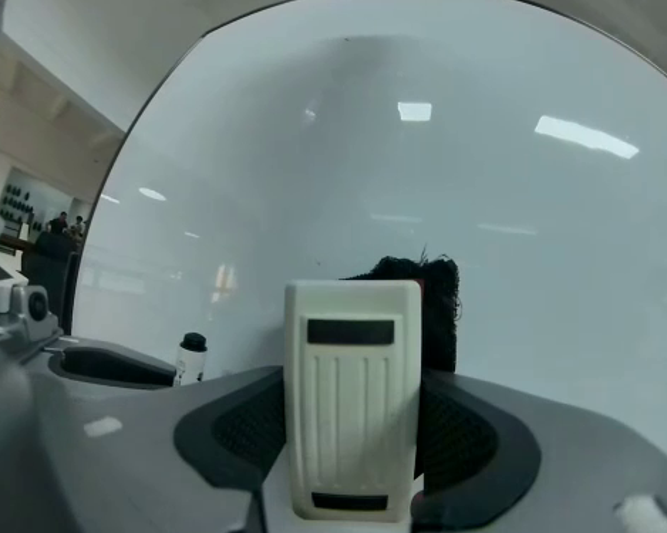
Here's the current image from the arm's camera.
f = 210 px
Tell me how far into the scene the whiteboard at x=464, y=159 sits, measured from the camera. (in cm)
11.7

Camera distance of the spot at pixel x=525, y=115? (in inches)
4.3

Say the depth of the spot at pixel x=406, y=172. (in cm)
12.7

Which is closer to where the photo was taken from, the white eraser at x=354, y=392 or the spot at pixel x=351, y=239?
white eraser at x=354, y=392

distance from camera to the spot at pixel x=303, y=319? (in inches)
3.1

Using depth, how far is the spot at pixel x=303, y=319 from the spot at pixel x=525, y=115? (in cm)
21.6

